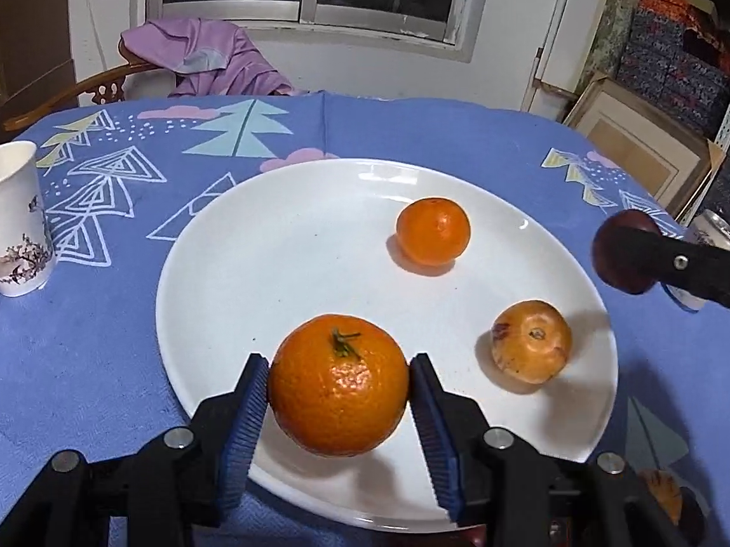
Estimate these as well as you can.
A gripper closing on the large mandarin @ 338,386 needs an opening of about 40 millimeters.
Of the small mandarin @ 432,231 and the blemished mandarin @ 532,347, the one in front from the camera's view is the blemished mandarin.
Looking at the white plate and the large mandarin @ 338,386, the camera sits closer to the large mandarin.
